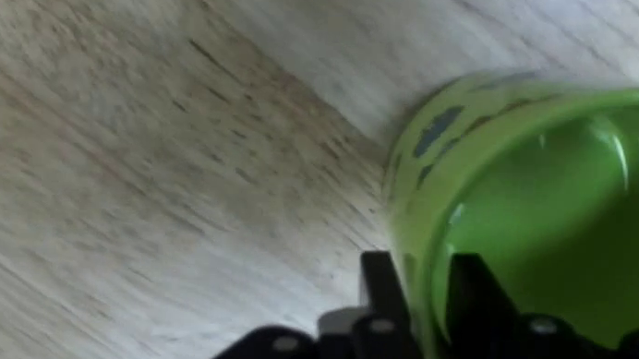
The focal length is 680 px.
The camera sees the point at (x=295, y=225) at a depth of 231 mm.
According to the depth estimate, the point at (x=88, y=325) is 231 mm from the camera.
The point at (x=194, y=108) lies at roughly 223 mm from the camera.
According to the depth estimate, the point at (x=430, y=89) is 228 mm from the camera.
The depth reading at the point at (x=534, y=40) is 228 mm.
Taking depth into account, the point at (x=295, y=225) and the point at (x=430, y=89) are 64 mm apart.
